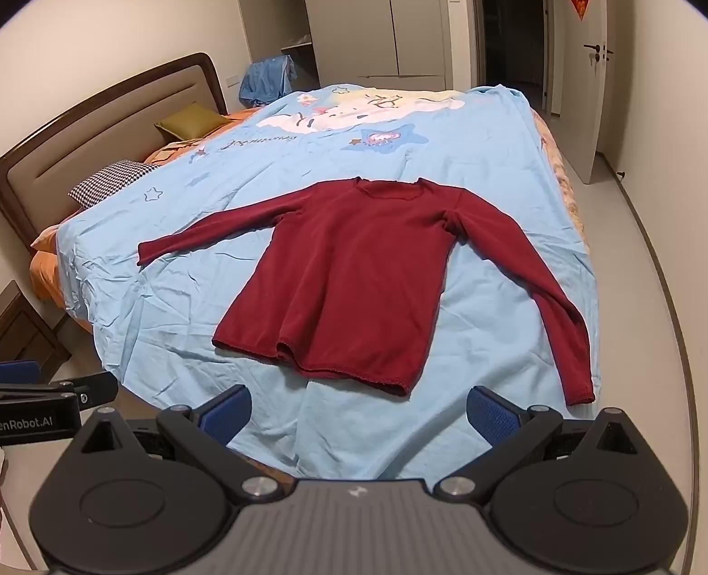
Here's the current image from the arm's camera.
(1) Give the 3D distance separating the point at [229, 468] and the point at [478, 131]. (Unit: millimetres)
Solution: 1160 millimetres
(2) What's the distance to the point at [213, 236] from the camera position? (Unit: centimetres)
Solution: 74.0 centimetres
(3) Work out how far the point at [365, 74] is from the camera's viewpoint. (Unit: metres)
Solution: 2.717 metres
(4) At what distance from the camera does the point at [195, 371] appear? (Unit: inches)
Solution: 20.8 inches
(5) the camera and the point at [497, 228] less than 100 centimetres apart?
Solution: Yes
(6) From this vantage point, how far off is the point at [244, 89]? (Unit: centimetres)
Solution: 266.3 centimetres
